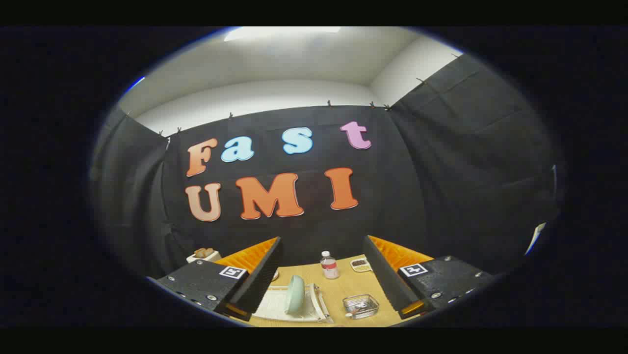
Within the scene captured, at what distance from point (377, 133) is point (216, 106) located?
1.215m

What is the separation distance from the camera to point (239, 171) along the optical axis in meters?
0.784

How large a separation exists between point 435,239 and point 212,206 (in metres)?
1.332

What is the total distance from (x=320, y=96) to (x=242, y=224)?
117.6 centimetres

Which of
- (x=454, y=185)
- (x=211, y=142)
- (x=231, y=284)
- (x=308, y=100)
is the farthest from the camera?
(x=308, y=100)

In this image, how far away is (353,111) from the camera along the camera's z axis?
935mm

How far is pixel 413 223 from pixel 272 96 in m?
1.440

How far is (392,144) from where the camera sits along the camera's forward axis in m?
0.919

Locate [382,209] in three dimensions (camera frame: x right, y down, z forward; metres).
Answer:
(0.373, 0.172, 0.862)

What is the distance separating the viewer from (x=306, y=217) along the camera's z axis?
0.795 m

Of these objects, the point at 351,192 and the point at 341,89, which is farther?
the point at 341,89

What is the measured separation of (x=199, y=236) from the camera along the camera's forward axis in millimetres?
697

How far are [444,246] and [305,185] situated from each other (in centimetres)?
94.8

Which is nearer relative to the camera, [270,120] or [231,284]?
[231,284]

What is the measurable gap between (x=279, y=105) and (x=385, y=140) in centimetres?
80.1

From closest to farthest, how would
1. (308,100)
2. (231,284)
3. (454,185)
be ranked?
(231,284), (454,185), (308,100)

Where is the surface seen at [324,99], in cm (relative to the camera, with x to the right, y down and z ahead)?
(5.1, -75.9, 111.1)

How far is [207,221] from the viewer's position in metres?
0.720

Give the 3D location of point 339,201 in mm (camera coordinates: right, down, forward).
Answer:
(116, 107, 828)

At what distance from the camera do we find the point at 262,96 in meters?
1.026

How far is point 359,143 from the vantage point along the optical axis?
0.898 m

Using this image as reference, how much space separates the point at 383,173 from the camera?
896 mm

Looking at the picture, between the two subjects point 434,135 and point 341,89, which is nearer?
point 434,135
